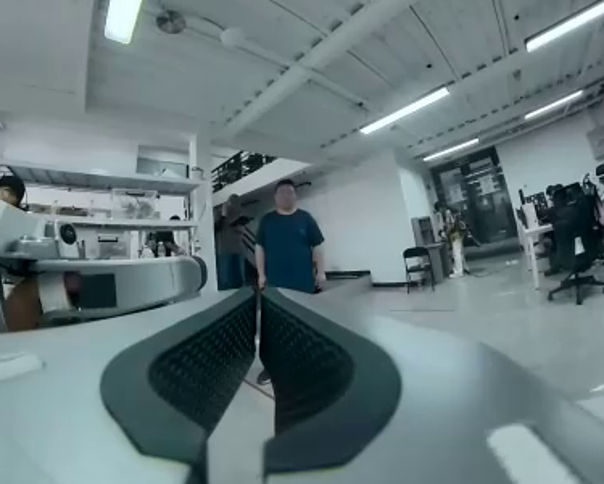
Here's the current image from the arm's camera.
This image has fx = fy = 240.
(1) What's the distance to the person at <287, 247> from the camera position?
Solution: 2175 millimetres
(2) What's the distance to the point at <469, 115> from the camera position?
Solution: 3903 millimetres
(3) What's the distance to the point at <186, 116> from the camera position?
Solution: 2633 millimetres
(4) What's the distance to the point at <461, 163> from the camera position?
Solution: 5723 millimetres
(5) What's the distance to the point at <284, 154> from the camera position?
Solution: 4015 millimetres
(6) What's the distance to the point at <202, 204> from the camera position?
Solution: 2708 millimetres
